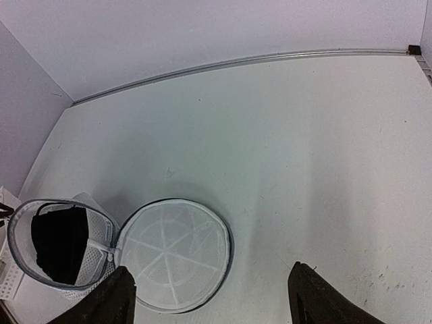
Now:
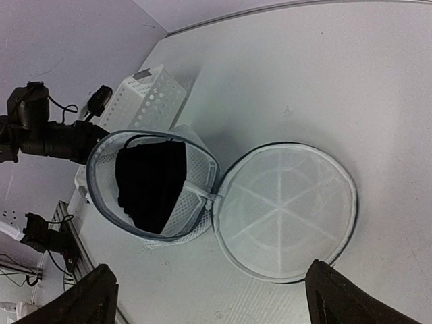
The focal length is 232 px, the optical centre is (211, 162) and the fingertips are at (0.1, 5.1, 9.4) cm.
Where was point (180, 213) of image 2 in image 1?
[87, 265]
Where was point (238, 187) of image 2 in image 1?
[131, 240]
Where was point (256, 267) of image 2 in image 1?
[157, 303]
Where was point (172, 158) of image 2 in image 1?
[76, 221]
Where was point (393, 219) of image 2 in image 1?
[264, 244]
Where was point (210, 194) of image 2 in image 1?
[110, 248]
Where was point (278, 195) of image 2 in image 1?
[163, 242]
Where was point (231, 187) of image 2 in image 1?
[126, 240]
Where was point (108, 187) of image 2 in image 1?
[27, 250]
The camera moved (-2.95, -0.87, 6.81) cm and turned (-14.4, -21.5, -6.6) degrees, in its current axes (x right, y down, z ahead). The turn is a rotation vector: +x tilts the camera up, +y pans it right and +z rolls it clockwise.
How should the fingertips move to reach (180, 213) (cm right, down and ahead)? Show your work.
Same point in image 1: (87, 265)
Lens distortion: too large to triangulate
Estimated depth ≈ 24.7 cm
Right of the camera = (x − centre x) × depth / focal length = (180 − 211) × 24.7 / 232 = -3.3 cm
Down from the camera = (y − centre y) × depth / focal length = (213 − 162) × 24.7 / 232 = 5.4 cm
From the fingertips = (right, down, depth) − fingertips = (-3.3, 5.4, 24.7) − (0.1, 5.1, 9.4) = (-3.4, 0.3, 15.3) cm
If I closed now, would that point be between the fingertips? no
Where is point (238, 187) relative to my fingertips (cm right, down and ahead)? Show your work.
Same point in image 1: (131, 240)
Lens distortion: too large to triangulate
Estimated depth ≈ 26.1 cm
Right of the camera = (x − centre x) × depth / focal length = (238 − 211) × 26.1 / 232 = 3.0 cm
Down from the camera = (y − centre y) × depth / focal length = (187 − 162) × 26.1 / 232 = 2.8 cm
From the fingertips = (right, down, depth) − fingertips = (3.0, 2.8, 26.1) − (0.1, 5.1, 9.4) = (2.9, -2.3, 16.7) cm
If I closed now, would that point be between the fingertips? no
